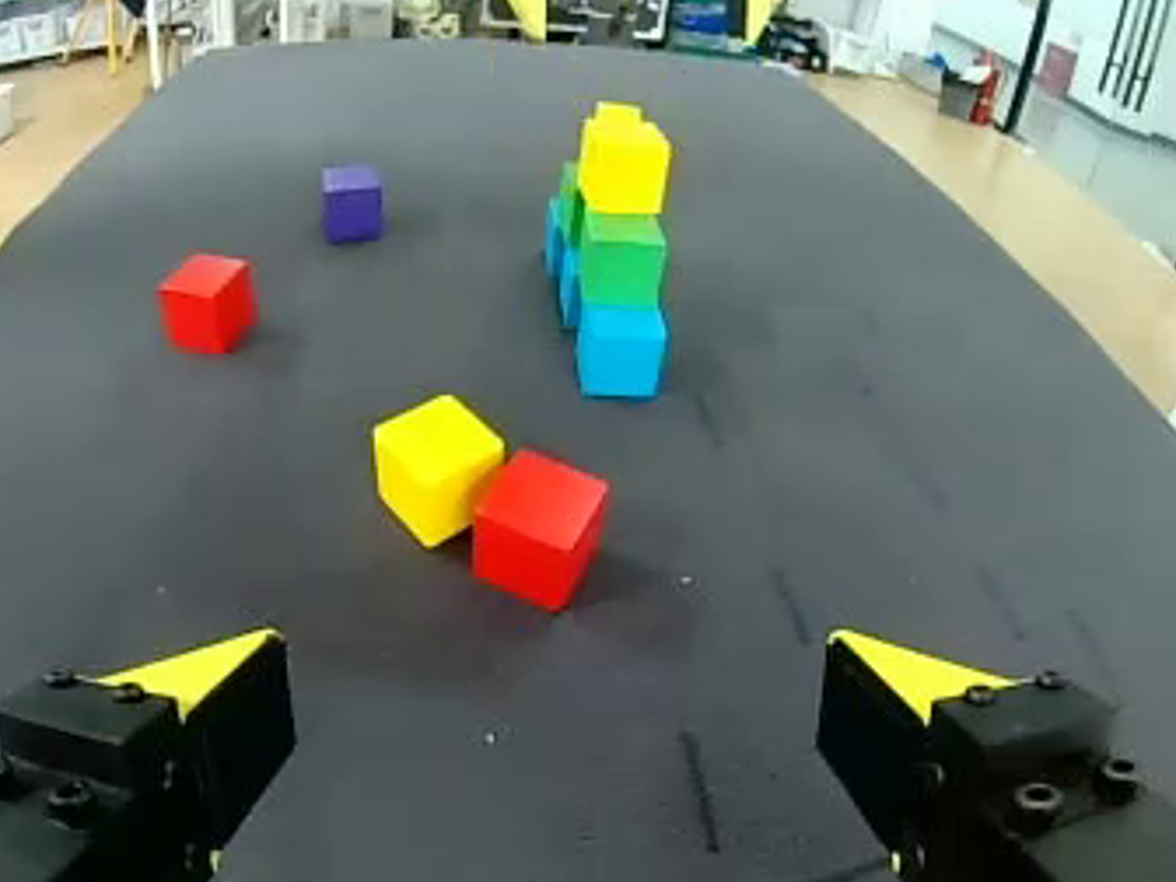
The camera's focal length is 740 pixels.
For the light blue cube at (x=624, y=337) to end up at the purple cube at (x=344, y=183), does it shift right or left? left
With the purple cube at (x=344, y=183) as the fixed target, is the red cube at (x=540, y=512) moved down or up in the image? up
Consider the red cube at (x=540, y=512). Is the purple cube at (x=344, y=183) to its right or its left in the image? left
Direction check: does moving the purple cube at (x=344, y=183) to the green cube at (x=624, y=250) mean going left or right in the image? right
